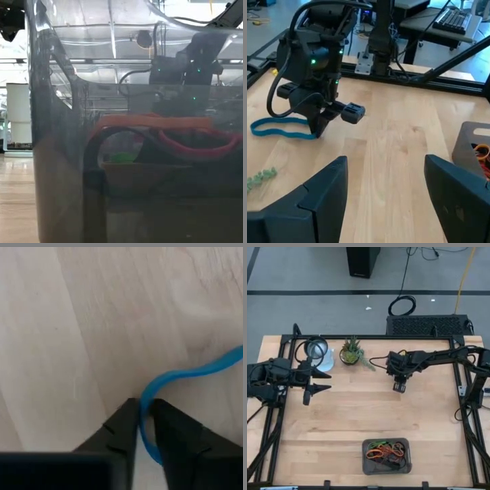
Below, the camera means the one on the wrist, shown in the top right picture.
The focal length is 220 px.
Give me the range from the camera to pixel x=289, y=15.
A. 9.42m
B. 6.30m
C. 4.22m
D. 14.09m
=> C
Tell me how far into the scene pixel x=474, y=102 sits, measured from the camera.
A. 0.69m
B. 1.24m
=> A
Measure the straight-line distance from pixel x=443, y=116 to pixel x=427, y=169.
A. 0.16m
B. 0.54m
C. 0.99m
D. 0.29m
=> B
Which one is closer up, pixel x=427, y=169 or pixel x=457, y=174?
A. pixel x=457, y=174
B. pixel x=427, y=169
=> A
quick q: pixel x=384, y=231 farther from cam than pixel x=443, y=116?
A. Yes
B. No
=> B
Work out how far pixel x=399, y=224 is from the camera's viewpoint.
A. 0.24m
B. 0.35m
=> B
